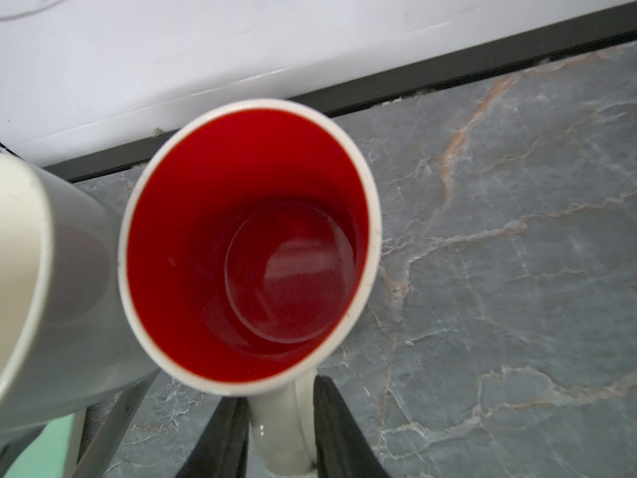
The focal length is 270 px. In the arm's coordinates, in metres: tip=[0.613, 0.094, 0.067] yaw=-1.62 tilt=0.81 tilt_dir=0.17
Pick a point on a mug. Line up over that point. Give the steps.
Mug: at (22, 344)
Going straight down, the gripper lands at: (282, 390)
Offset right in the image ≈ -0.051 m
Offset up in the image ≈ 0.016 m
Image right, in the arm's axes = (cos(yaw), sin(yaw)) = (cos(-1.62), sin(-1.62)) = (-0.049, -0.999)
Image up, in the arm's axes = (-sin(yaw), cos(yaw)) = (0.999, -0.049)
Move = offset right * image right + offset up * image up = -0.051 * (-0.049, -0.999) + 0.016 * (0.999, -0.049) = (0.018, 0.050) m
New position = tip + move = (0.613, 0.094) + (0.018, 0.050) = (0.631, 0.144) m
Length of the move = sqrt(0.018^2 + 0.050^2) = 0.053 m
Lined up before the move (within 0.02 m)? 0.053 >= 0.02, so no
